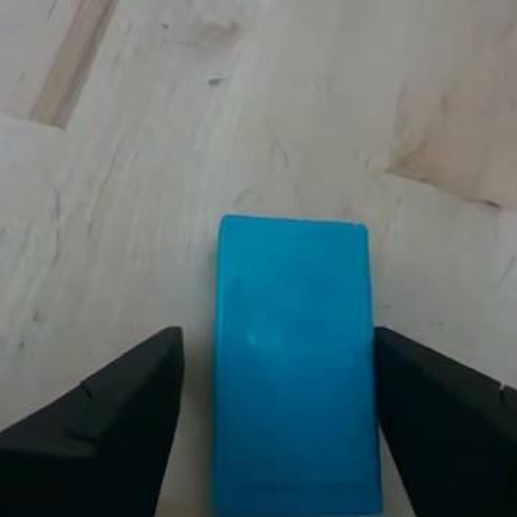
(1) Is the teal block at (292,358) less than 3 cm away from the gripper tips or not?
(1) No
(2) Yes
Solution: (2)
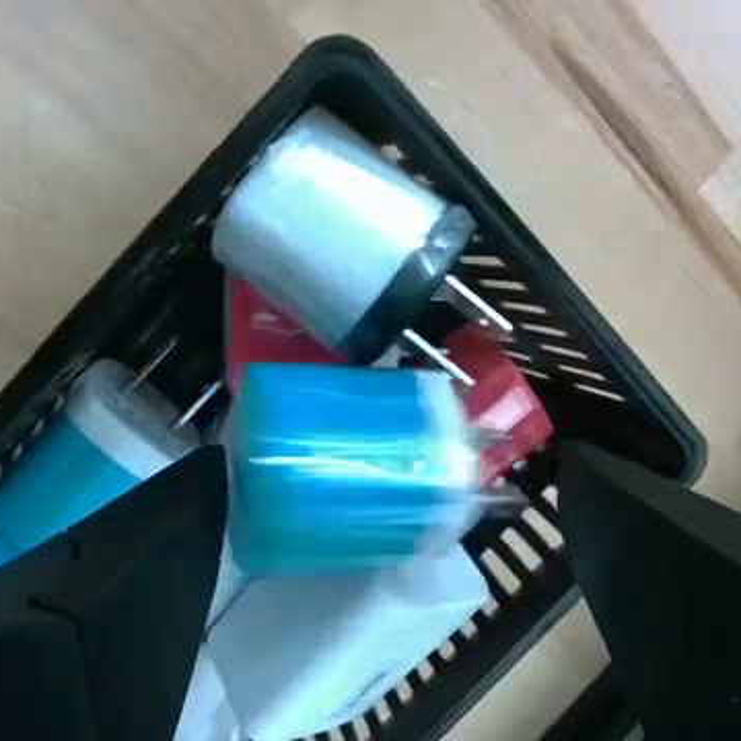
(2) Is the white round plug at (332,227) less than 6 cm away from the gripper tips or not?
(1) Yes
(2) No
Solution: (1)
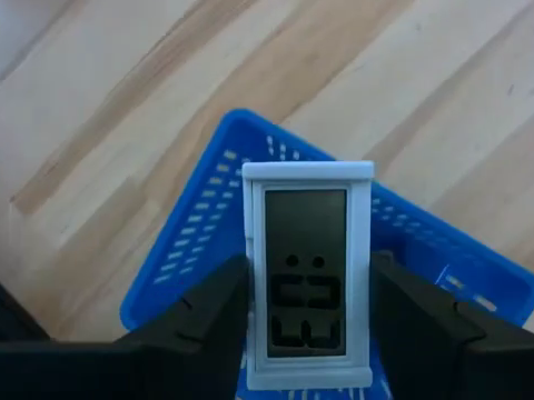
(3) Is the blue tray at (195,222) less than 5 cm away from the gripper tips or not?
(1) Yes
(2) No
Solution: (2)
